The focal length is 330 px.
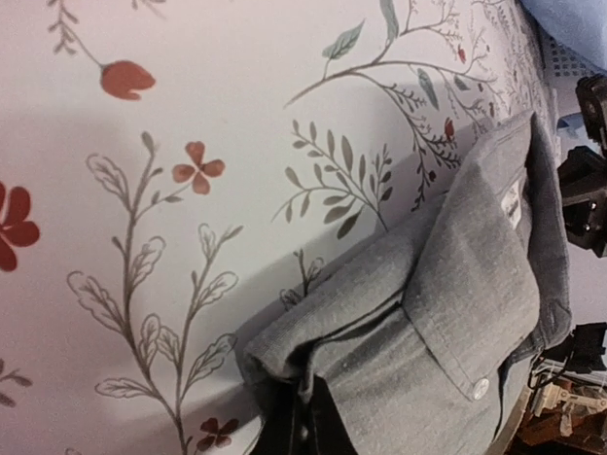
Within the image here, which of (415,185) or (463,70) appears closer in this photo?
(415,185)

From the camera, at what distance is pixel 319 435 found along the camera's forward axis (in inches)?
2.50

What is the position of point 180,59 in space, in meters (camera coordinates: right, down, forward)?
(-0.028, -0.038, 0.066)

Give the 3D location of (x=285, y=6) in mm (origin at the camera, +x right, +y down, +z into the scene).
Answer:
(-5, -64, 81)

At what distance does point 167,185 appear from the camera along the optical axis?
0.226 ft

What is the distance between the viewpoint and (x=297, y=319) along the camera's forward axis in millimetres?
89

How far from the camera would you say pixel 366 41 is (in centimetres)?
10.4

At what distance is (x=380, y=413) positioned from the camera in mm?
102

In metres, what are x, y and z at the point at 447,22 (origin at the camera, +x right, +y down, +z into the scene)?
(0.079, -0.111, 0.145)

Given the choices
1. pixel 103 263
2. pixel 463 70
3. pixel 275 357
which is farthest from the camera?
pixel 463 70

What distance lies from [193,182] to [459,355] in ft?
0.391

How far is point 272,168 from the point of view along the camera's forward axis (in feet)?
0.283

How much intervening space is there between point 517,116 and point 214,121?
0.524 feet

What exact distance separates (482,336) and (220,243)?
0.370 ft

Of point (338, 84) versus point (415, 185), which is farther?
point (415, 185)

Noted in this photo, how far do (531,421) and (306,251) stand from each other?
4948 mm

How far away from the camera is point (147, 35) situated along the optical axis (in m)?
0.060

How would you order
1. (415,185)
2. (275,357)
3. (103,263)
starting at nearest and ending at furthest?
1. (103,263)
2. (275,357)
3. (415,185)

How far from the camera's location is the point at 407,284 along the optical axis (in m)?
0.108

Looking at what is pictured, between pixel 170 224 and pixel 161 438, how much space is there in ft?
0.194

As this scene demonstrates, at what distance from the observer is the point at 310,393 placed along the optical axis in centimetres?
8.1

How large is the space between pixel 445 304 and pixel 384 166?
5.5 cm

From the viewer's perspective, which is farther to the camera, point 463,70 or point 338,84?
point 463,70
